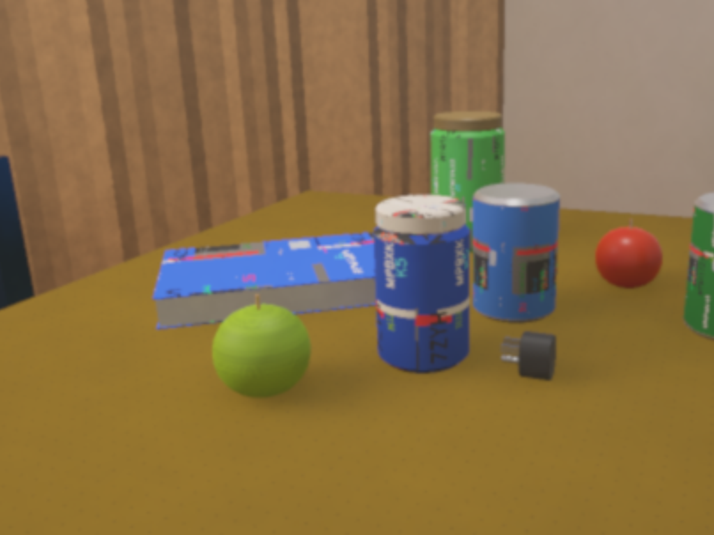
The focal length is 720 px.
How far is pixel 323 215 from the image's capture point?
1.022 metres

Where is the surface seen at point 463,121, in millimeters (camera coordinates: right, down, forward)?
(118, -160, 773)

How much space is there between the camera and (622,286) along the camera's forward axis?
671 mm

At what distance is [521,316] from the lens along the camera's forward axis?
0.609m

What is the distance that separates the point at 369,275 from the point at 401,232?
0.559 ft

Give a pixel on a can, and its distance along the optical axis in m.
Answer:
(514, 252), 0.592 m

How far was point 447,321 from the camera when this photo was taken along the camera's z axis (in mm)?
518

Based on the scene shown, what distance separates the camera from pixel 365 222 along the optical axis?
0.973 m

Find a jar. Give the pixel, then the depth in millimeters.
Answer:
(422,282), 505 millimeters

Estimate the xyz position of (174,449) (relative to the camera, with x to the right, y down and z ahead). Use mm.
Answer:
(-112, 112, 455)

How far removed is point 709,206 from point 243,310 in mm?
363

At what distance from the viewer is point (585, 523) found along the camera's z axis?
36.3 cm

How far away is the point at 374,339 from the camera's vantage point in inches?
23.58

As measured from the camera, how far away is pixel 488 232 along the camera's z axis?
23.61 inches

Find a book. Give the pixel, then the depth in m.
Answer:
(268, 273), 0.687 m

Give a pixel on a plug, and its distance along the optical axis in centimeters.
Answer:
(532, 355), 50.0 centimeters

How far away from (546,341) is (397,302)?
4.30 inches
